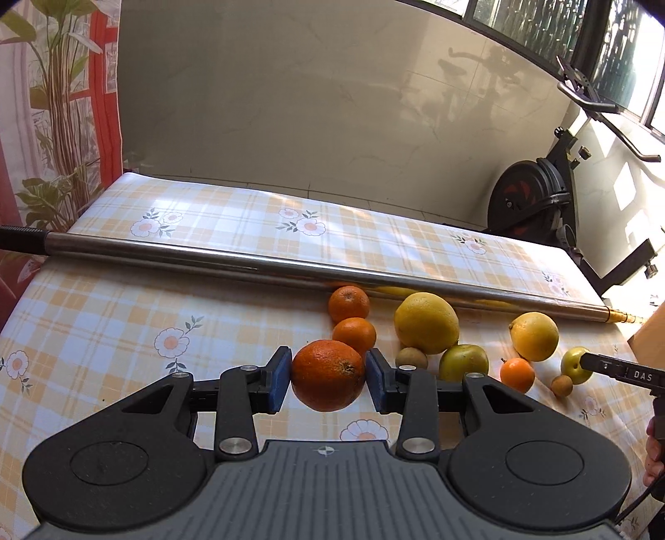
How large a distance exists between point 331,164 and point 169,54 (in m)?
0.934

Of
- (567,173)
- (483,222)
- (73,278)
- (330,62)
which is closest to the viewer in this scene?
(73,278)

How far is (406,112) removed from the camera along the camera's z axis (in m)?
1.205

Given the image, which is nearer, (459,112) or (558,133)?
(558,133)

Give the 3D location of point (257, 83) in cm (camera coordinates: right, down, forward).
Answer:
(-29.5, -83.5, 109.9)

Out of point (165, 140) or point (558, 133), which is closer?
point (558, 133)

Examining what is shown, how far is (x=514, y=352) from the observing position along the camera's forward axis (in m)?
0.312

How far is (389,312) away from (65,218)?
0.786 meters

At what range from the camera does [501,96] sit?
43.63 inches

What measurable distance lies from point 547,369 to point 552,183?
1.038 meters

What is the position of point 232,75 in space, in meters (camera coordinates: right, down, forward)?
(-0.403, -0.870, 1.063)

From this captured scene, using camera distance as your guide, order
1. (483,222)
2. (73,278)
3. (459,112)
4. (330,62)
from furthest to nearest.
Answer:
(483,222) → (459,112) → (330,62) → (73,278)

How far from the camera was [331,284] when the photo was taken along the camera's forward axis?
307 millimetres

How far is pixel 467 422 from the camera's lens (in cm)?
7.8

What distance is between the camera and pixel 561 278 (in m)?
0.468

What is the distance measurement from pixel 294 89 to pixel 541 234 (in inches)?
46.44

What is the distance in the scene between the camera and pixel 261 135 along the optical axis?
49.73 inches

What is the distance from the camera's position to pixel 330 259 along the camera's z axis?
1.186 ft

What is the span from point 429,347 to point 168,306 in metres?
0.242

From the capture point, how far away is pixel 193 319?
0.859 ft

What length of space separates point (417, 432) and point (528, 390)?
27.4 centimetres

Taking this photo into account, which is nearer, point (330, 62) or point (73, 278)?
point (73, 278)

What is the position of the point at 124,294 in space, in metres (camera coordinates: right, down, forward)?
(-0.199, 0.014, 0.260)
